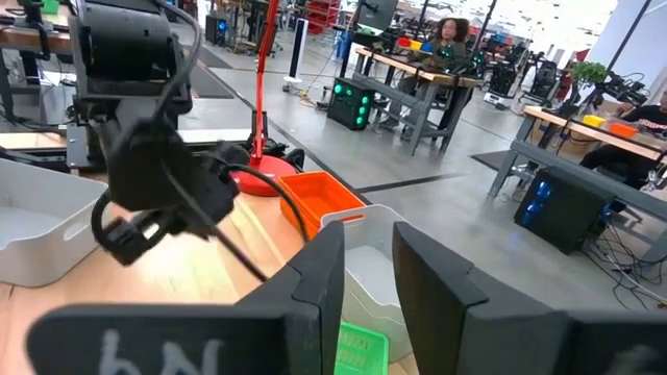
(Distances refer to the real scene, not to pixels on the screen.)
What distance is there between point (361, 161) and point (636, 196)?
2166 millimetres

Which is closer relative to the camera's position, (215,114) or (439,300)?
(439,300)

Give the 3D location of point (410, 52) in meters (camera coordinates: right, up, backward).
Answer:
(0.826, 1.419, -3.533)

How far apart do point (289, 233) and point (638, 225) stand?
3819 mm

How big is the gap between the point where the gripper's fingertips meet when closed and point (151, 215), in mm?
222

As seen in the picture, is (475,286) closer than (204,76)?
Yes

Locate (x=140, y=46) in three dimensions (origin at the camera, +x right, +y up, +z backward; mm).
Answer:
(-151, 111, -262)

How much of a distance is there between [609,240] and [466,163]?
5.003 ft

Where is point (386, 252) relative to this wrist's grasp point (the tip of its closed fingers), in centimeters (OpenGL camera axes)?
(8.2, -9.3, -46.3)

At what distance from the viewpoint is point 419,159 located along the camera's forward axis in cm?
366.2

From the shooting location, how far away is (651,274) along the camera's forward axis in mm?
2594

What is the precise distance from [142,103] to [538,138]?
3581 mm

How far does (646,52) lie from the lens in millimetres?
3835

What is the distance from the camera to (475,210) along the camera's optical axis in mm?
2868

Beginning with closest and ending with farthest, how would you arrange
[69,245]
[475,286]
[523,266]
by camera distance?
1. [475,286]
2. [69,245]
3. [523,266]

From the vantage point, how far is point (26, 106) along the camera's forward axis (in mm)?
2430

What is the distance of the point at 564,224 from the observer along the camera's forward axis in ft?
8.702

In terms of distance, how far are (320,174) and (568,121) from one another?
2623 millimetres

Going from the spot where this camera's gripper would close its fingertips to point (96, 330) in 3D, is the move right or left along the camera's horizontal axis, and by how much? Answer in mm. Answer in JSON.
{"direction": "left", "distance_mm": 35}

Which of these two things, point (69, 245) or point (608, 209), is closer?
point (69, 245)

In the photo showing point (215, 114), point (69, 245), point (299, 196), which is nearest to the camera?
point (69, 245)

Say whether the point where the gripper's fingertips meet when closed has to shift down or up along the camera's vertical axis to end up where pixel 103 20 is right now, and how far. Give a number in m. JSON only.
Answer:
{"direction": "up", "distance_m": 0.141}

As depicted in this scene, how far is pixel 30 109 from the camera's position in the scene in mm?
2438

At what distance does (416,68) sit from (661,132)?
1.943m

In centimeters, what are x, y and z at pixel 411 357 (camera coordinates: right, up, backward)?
(10.3, -22.1, -43.2)

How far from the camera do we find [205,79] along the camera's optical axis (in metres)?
4.356

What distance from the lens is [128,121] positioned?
247mm
